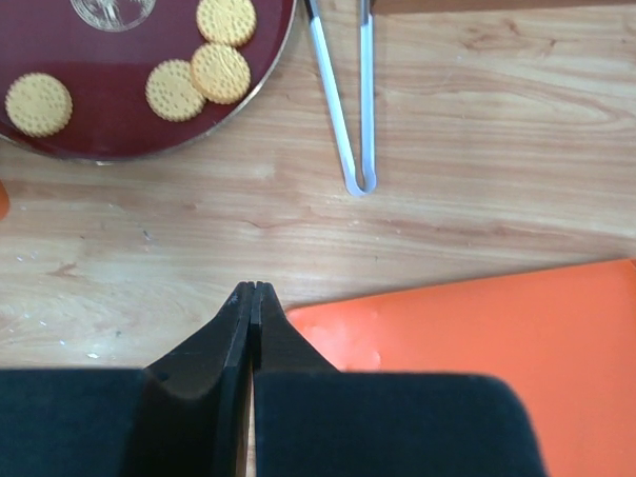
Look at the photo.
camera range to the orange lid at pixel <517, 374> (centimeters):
39.7
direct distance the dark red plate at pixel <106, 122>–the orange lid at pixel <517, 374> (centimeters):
39.9
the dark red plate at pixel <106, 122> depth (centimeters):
35.0
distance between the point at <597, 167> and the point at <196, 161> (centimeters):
35.1
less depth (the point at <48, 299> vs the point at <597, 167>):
point at <48, 299>
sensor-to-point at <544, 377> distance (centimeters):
40.1
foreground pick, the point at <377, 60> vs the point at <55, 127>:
point at <55, 127>
